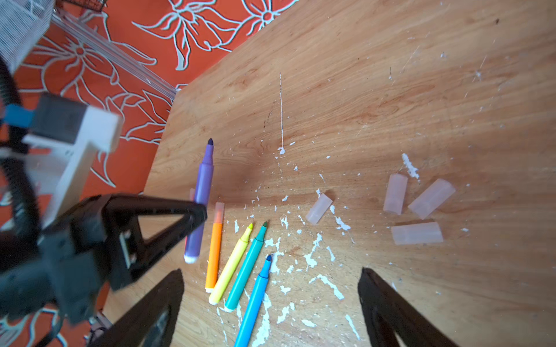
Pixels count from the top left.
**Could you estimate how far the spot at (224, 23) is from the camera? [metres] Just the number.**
0.554

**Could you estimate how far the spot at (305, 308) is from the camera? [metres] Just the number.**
0.217

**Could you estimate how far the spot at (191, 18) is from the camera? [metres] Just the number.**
0.555

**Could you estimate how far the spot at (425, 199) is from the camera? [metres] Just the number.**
0.180

